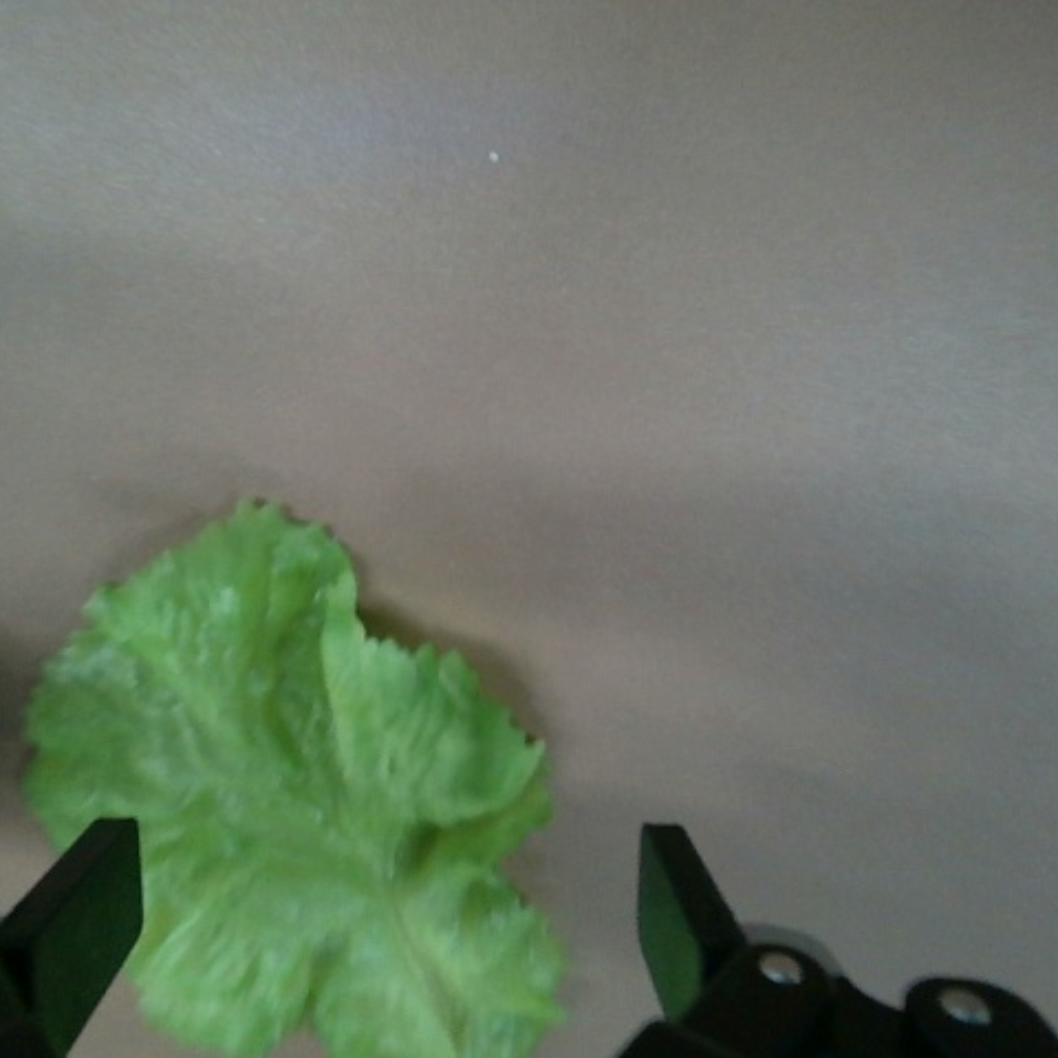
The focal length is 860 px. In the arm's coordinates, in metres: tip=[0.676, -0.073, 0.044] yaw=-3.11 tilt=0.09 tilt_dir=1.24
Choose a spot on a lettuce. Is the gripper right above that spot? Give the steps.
Lettuce: pixel (327, 787)
Where the gripper would land: (406, 783)
Offset right in the image ≈ -0.018 m
Offset up in the image ≈ -0.003 m
Image right, in the arm's axes = (cos(yaw), sin(yaw)) = (cos(-3.11), sin(-3.11)) = (-1.000, -0.032)
Image up, in the arm's axes = (-sin(yaw), cos(yaw)) = (0.032, -1.000)
Move = offset right × image right + offset up × image up = -0.018 × (-1.000, -0.032) + (-0.003) × (0.032, -1.000) = (0.018, 0.004) m
Goal = tip + move = (0.676, -0.073) + (0.018, 0.004) = (0.694, -0.069) m
Distance to move = √(0.018² + 0.004²) = 0.018 m
Lined up (within 0.02 m)? 0.018 < 0.02, so yes
